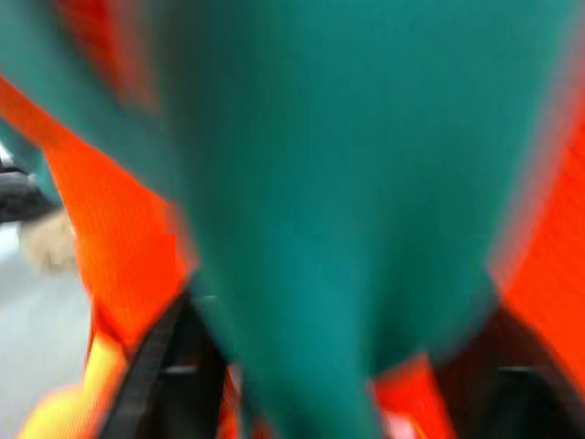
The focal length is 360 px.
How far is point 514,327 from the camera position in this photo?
2.73 inches

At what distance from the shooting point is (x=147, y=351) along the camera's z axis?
65 mm

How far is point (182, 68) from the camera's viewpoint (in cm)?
6.2

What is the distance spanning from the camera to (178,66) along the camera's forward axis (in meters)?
0.06

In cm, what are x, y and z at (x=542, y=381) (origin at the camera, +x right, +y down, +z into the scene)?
(4.3, 2.8, 6.2)

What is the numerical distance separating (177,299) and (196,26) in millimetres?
52

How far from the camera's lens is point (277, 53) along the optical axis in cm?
6.1

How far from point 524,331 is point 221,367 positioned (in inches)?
2.31

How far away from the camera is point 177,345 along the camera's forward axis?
0.07 meters

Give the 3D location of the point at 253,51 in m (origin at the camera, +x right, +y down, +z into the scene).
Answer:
(-0.007, -0.028, 0.061)

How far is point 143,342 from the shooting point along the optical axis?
0.07 m

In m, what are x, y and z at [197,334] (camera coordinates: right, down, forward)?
(-0.018, 0.022, 0.068)

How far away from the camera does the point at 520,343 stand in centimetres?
6.7

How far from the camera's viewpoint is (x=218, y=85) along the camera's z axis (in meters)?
0.06

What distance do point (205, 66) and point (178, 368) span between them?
0.173ft

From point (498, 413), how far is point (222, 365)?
5.2cm
